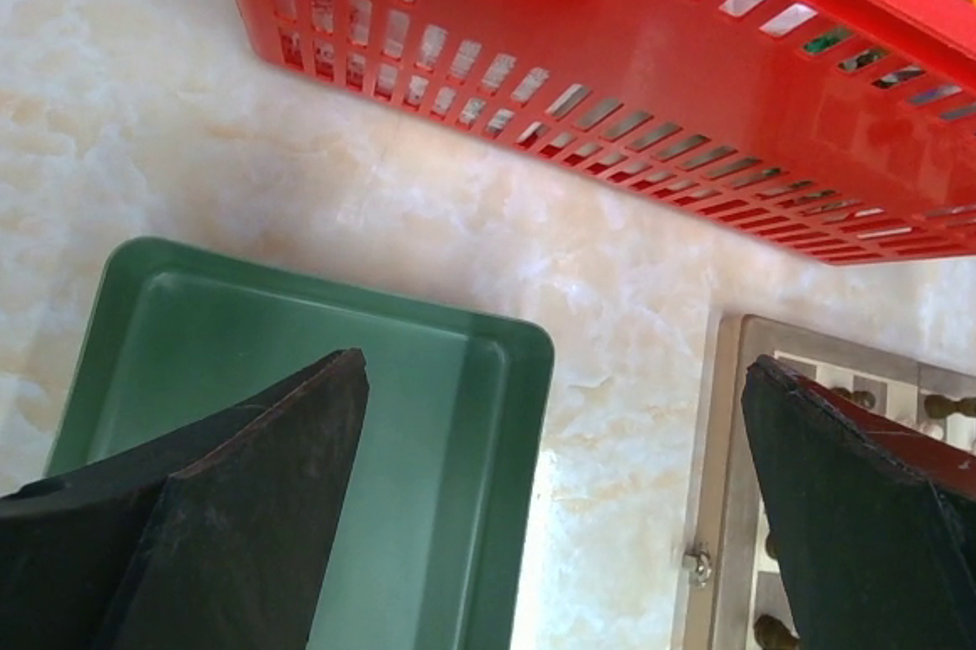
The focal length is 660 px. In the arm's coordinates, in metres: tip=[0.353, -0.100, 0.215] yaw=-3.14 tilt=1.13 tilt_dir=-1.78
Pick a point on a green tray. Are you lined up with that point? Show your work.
Green tray: pixel (195, 328)
Going straight down, the gripper lands at: (393, 404)
Error right in the picture ≈ -0.092 m
Error up in the picture ≈ 0.033 m
Picture right, in the arm's axes = (cos(yaw), sin(yaw)) = (cos(-3.14), sin(-3.14)) = (-1.000, -0.002)
Picture up, in the arm's axes = (-sin(yaw), cos(yaw)) = (0.002, -1.000)
Move = error right × picture right + error up × picture up = -0.092 × (-1.000, -0.002) + 0.033 × (0.002, -1.000) = (0.092, -0.033) m
Target = tip + move = (0.353, -0.100) + (0.092, -0.033) = (0.445, -0.133) m
Length of the move = √(0.092² + (-0.033)²) = 0.098 m
Lined up (within 0.02 m)? 0.098 ≥ 0.02, so no
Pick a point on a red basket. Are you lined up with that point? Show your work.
Red basket: pixel (524, 36)
Going straight down, the gripper lands at: (393, 404)
Error right in the picture ≈ 0.017 m
Error up in the picture ≈ 0.128 m
Picture right, in the arm's axes = (cos(yaw), sin(yaw)) = (cos(-3.14), sin(-3.14)) = (-1.000, -0.002)
Picture up, in the arm's axes = (-sin(yaw), cos(yaw)) = (0.002, -1.000)
Move = error right × picture right + error up × picture up = 0.017 × (-1.000, -0.002) + 0.128 × (0.002, -1.000) = (-0.017, -0.128) m
Target = tip + move = (0.353, -0.100) + (-0.017, -0.128) = (0.336, -0.228) m
Length of the move = √((-0.017)² + (-0.128)²) = 0.129 m
Lined up (within 0.02 m)? 0.129 ≥ 0.02, so no
